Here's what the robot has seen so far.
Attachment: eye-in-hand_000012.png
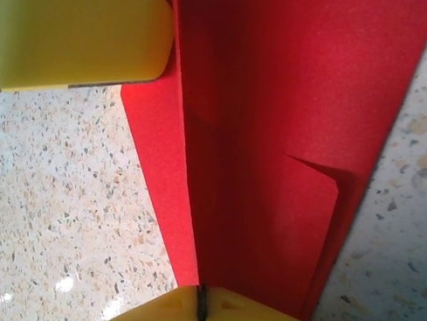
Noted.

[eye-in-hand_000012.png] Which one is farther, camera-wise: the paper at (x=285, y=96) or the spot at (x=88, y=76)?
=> paper at (x=285, y=96)
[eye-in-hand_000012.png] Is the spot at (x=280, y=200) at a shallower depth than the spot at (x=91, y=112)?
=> yes
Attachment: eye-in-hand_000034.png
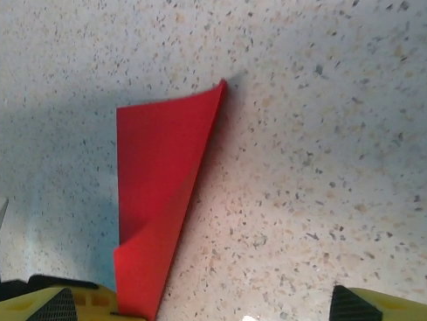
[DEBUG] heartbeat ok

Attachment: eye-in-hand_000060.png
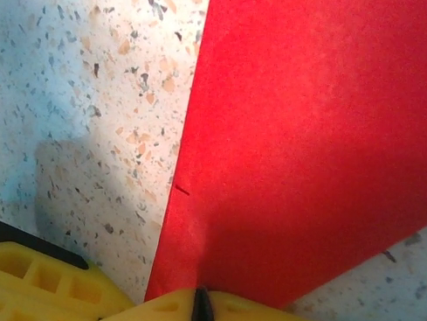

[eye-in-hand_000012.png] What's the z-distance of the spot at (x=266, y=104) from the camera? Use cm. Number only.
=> 9.2
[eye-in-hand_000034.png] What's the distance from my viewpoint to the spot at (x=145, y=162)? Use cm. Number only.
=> 21.2
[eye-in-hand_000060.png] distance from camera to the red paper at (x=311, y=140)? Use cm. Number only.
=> 6.6
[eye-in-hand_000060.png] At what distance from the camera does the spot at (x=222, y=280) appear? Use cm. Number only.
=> 8.5
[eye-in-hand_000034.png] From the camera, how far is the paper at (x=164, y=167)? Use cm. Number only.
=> 20.1
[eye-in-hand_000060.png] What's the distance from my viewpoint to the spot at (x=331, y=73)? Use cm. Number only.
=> 6.1
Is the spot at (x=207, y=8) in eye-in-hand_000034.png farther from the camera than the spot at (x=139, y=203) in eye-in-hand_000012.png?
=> yes
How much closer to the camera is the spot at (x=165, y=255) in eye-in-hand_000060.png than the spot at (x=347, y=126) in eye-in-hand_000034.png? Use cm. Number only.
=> 4.1
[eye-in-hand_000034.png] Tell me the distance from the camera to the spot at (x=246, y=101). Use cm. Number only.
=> 16.7
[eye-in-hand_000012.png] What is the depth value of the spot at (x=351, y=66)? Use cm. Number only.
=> 8.0
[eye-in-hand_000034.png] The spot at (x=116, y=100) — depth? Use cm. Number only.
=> 24.0
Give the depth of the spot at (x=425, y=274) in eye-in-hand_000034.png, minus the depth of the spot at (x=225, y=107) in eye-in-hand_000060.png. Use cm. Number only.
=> 4.1
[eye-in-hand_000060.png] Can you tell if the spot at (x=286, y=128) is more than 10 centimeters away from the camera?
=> no
